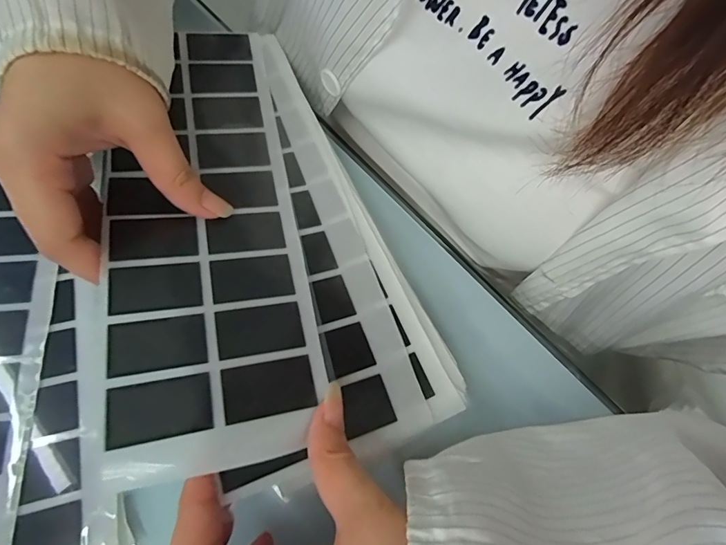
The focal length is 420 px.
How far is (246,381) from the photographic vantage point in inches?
7.41

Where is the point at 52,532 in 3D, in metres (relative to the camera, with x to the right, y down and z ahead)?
(-0.147, 0.122, 0.195)

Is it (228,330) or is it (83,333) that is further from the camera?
(83,333)

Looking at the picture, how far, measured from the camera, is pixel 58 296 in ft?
0.76

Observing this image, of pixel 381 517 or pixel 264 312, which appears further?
pixel 264 312

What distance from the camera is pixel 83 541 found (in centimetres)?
19.4

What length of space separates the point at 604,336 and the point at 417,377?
0.470 ft

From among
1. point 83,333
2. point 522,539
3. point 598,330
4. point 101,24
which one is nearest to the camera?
point 522,539

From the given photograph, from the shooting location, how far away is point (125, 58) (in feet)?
0.57

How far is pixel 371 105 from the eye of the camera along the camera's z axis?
253 mm

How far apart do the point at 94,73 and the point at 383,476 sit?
0.22m

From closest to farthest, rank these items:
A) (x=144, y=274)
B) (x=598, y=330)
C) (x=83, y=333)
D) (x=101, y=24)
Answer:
(x=101, y=24), (x=144, y=274), (x=83, y=333), (x=598, y=330)

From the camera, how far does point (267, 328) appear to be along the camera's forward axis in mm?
203

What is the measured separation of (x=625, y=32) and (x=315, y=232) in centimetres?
16.4

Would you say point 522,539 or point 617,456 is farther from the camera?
point 617,456

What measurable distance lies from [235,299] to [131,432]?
7.1 cm

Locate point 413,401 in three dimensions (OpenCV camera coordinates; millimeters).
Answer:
(26, 67, 215)

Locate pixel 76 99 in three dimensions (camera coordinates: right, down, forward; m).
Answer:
(-0.118, -0.071, 0.170)

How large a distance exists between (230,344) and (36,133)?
0.381ft

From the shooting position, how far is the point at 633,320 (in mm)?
255

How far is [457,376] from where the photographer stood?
227mm

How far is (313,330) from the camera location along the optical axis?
0.21 metres

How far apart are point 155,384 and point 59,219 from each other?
8.2cm
